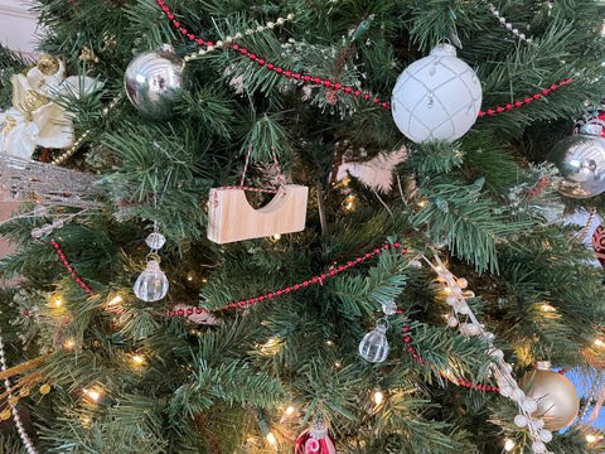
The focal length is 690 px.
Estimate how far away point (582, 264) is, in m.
0.811
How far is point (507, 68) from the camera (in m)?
0.644
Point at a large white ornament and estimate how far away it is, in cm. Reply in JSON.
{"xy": [436, 97], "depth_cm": 57.4}
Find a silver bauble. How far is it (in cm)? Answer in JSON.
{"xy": [154, 82], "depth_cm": 59.7}
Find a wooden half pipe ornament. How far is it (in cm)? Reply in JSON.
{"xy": [252, 220], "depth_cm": 63.0}
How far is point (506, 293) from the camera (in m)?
0.789
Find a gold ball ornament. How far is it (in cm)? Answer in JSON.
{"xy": [551, 396], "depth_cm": 72.1}
